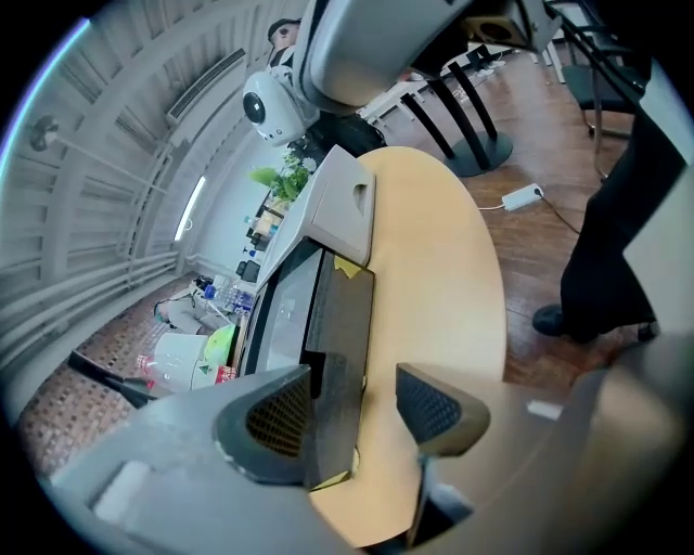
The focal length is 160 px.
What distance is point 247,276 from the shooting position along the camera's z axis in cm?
297.2

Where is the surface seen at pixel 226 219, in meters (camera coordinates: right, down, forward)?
(-2.693, -1.322, 2.919)

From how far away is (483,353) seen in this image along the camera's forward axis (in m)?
0.068

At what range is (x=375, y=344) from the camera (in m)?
0.128

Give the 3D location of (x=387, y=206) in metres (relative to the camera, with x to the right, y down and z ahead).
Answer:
(0.045, -0.091, 0.188)

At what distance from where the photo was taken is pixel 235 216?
3015mm

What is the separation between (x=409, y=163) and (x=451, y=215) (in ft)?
0.420

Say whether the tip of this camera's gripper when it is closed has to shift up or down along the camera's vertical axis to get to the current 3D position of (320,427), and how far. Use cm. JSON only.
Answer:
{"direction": "down", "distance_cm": 4.5}

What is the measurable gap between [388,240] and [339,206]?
0.211 ft

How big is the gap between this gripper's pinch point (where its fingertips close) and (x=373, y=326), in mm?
33

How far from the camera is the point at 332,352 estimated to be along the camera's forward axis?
0.356 feet

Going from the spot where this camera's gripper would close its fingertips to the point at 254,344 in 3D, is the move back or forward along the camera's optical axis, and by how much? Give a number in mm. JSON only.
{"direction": "forward", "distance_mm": 77}

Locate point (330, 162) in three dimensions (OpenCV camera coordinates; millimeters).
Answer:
(-27, -154, 184)

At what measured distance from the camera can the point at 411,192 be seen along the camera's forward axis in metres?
0.163

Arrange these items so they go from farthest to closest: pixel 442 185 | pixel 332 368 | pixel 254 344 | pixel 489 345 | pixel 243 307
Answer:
pixel 243 307 → pixel 254 344 → pixel 442 185 → pixel 332 368 → pixel 489 345

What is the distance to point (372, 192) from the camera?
222 millimetres

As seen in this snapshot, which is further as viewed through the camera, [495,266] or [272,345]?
[272,345]

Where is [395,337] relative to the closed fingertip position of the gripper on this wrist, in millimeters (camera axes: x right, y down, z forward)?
(25, -10, 7)

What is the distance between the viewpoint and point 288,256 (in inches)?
6.42

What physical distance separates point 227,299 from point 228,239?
145.47 inches

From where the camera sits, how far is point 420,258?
0.125 meters

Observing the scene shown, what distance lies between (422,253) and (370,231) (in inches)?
3.17

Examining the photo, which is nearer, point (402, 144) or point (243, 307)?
point (243, 307)

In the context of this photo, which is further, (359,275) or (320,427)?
(359,275)

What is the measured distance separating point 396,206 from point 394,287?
0.330 ft

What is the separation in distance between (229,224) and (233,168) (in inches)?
47.89

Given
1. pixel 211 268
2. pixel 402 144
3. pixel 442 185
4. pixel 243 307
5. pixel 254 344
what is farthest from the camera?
pixel 211 268
